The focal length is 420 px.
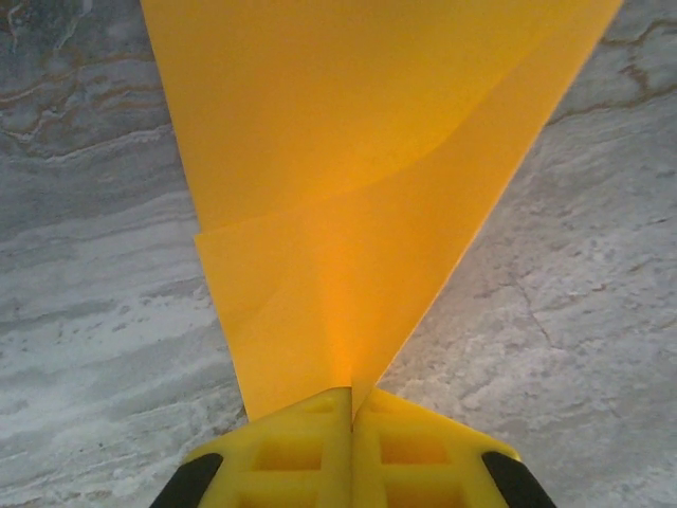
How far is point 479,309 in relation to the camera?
4.03 inches

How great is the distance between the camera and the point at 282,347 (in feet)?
0.319

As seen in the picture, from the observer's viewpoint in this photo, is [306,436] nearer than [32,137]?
Yes

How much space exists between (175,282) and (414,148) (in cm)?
6.5

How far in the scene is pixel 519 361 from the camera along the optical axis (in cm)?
10.3

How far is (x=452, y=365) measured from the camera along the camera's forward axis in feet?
0.333

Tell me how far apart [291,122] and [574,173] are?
2.84 inches

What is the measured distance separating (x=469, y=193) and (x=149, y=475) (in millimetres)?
101

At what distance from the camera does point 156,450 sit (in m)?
0.096

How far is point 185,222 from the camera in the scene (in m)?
0.097

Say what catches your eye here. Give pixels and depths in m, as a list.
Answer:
- paper (349, 158): 0.098 m

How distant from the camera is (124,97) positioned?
9.6 cm

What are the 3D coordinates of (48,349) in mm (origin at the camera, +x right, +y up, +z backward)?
(-68, -22, -94)

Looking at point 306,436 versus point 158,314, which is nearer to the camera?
point 306,436

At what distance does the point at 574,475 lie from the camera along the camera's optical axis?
0.103 metres

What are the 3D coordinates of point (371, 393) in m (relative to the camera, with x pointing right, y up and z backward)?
(0.006, -0.028, -0.085)
